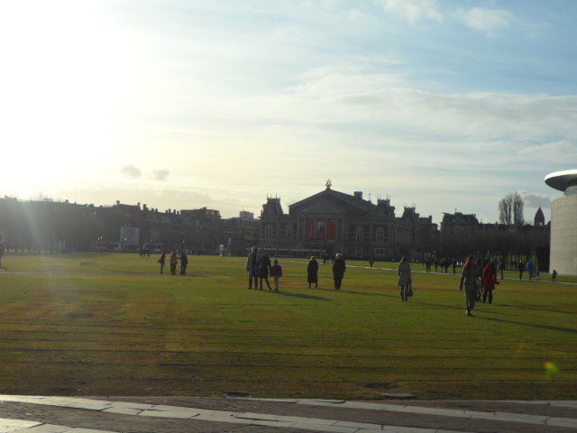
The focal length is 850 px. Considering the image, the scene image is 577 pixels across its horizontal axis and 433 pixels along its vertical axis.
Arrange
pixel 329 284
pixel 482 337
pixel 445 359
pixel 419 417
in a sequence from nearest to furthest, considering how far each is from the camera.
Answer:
1. pixel 419 417
2. pixel 445 359
3. pixel 482 337
4. pixel 329 284

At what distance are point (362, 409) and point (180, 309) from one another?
51.7ft

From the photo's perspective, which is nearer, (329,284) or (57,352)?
(57,352)

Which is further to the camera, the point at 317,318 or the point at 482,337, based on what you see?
the point at 317,318

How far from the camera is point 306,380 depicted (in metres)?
13.6

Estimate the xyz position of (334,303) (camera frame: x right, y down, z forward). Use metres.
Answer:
(1.68, 3.15, 30.73)

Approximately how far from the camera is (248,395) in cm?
1222

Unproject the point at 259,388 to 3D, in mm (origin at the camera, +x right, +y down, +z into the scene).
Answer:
(-444, 2605, 12859)

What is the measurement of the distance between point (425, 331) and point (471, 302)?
5.78m

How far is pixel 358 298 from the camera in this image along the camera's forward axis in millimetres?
34750

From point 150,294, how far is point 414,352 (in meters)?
18.5

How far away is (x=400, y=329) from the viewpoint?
2134 cm

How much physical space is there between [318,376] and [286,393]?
65.6 inches

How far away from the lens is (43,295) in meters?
31.4

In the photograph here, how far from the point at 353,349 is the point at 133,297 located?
1593 centimetres

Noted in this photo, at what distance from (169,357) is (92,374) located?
2.23 metres

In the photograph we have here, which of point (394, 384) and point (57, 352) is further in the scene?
point (57, 352)

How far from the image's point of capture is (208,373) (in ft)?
46.6

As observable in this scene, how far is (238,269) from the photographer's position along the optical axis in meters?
75.0

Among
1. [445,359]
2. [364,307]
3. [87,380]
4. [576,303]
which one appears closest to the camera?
[87,380]

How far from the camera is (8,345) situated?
17.0 m

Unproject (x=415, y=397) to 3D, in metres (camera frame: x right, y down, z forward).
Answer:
(1.83, 2.62, 12.27)

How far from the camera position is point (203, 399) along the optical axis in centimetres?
1177
